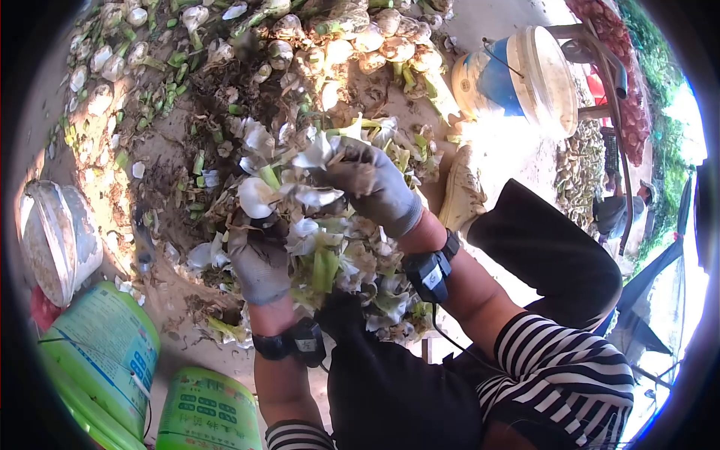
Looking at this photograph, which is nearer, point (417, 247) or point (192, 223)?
point (417, 247)

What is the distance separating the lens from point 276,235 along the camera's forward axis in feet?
0.956

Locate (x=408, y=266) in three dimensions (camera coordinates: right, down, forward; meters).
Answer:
(0.049, 0.053, 0.237)

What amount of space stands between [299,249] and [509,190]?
1.377ft

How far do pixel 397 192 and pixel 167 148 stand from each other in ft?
1.365

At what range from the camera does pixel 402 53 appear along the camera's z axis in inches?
12.83

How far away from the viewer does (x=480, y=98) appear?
41.3cm

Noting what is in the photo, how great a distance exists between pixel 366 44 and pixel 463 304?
1.407 feet

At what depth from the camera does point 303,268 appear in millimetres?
341

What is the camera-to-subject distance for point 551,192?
2.603 ft

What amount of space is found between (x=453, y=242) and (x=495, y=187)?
1.530 feet

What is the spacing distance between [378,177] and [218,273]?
0.339 metres

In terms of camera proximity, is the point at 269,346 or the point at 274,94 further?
the point at 274,94

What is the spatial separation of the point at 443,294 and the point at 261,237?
0.240m

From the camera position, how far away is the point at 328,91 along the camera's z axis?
0.372 metres

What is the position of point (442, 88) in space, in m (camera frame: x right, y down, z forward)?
(0.185, -0.297, 0.449)

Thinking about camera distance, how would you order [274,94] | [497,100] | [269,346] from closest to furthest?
[269,346]
[274,94]
[497,100]

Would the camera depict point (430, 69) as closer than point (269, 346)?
No

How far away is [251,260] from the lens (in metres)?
0.249

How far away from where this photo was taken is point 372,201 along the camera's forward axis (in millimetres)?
232

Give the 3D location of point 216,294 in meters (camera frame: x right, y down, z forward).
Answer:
(-0.301, 0.159, 0.384)

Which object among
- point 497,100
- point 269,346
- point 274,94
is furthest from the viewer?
point 497,100

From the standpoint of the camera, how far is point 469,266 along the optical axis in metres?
0.269
